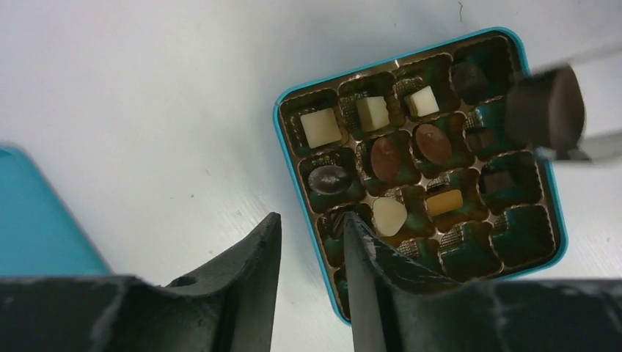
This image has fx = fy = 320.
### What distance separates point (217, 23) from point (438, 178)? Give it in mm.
~224 mm.

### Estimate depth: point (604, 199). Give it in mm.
~294 mm.

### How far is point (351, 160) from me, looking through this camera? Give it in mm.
~254 mm.

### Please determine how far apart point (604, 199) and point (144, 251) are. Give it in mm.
~422 mm.

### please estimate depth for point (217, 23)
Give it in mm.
~261 mm.

